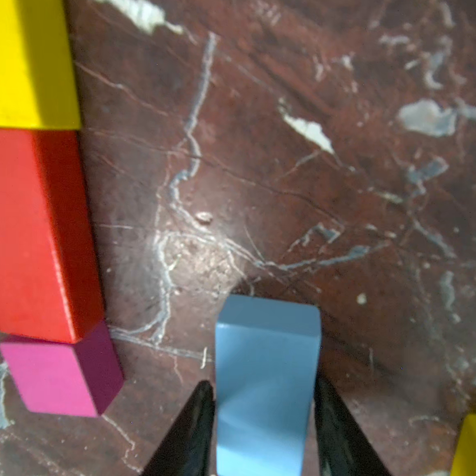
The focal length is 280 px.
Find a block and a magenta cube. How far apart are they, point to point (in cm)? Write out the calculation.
Block: pixel (267, 333), depth ≈ 7.5 cm
Magenta cube: pixel (67, 378), depth ≈ 9.3 cm
Gap across the image ≈ 7.0 cm
Depth gap = 9.3 − 7.5 = 1.8 cm
Straight-line distance = √(gap across the image² + depth gap²) = √(7.0² + 1.8²) = 7.2 cm
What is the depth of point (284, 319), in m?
0.079
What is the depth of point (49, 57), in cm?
6.7
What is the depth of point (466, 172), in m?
0.068
